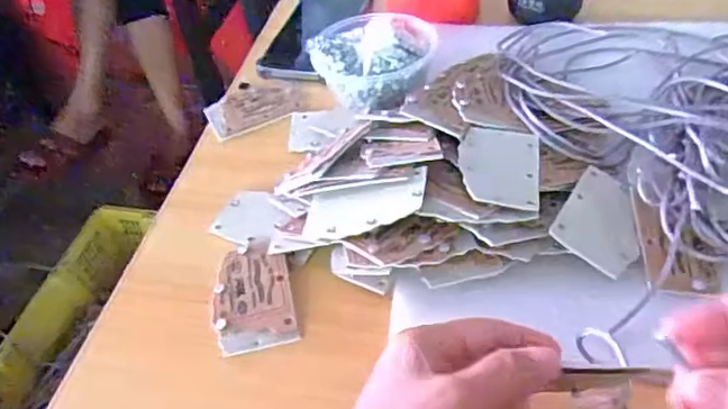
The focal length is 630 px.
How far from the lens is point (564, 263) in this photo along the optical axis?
1.317 feet

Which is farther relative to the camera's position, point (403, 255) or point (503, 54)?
point (503, 54)

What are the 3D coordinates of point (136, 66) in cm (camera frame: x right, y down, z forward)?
(-50.9, -30.8, 140.3)

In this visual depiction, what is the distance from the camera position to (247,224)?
47.5 centimetres

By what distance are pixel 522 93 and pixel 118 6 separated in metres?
1.091

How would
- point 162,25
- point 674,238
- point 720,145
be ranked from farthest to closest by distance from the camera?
point 162,25
point 720,145
point 674,238

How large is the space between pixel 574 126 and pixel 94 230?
0.928 metres

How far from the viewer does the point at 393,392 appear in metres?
0.273

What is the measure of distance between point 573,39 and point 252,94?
0.307 meters

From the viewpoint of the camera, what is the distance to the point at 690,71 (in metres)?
0.527

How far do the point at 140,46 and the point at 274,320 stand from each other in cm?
115.7

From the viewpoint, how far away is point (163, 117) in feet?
4.886

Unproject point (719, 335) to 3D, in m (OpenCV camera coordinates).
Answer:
(0.138, 0.051, 0.244)

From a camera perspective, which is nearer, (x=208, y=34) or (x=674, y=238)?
(x=674, y=238)

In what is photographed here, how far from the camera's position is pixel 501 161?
442 millimetres

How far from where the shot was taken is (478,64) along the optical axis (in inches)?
22.02

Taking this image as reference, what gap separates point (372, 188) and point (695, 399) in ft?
0.789

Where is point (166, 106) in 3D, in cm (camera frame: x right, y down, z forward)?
(-46.8, -23.4, 148.8)

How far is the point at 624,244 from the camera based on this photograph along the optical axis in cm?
40.9

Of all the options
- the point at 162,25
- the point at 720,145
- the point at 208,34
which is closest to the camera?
the point at 720,145

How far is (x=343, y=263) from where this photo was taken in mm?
417

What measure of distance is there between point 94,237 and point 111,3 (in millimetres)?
521

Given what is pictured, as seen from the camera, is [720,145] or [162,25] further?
[162,25]
